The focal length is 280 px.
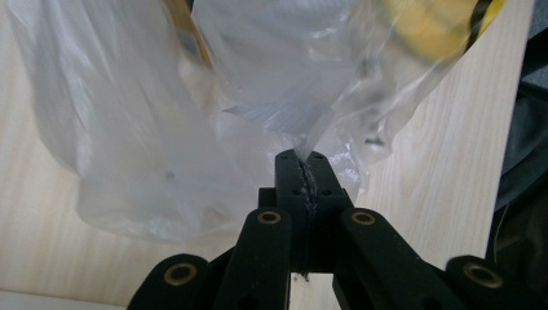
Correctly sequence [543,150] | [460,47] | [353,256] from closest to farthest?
[353,256] → [460,47] → [543,150]

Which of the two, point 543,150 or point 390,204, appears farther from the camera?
point 543,150

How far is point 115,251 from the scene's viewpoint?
199 mm

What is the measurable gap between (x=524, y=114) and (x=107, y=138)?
1.370ft

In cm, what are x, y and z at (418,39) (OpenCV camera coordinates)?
(9.9, -8.0, 19.1)

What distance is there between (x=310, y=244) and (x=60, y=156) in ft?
0.660

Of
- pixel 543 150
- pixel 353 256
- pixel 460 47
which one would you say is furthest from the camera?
pixel 543 150

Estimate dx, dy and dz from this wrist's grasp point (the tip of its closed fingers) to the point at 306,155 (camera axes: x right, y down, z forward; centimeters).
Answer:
(0.4, -0.7, 0.1)

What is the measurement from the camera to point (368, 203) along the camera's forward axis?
0.205m

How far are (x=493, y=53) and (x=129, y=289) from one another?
12.59 inches

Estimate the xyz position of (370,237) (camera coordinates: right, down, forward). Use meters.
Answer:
(0.022, 0.019, 0.065)

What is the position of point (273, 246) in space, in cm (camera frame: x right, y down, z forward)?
(0.0, 2.0, 6.2)

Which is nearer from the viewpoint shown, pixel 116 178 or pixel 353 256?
pixel 353 256

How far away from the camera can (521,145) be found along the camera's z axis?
0.296m

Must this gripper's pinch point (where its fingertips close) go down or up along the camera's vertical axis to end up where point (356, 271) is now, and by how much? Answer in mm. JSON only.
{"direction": "down", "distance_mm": 20}

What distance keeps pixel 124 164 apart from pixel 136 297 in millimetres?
171

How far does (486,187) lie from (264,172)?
0.167m

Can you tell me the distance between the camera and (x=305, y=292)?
8.01 inches

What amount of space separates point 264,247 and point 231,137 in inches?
5.69

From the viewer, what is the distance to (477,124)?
20.9cm

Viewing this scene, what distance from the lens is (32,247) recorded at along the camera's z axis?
197 mm

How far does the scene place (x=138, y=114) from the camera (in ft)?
0.659

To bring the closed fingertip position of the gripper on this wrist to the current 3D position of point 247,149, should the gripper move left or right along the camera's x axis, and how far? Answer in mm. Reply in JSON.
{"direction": "left", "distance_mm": 28}

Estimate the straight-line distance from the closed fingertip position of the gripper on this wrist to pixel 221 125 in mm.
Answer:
103

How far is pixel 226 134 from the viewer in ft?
0.656

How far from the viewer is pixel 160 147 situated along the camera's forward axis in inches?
7.91
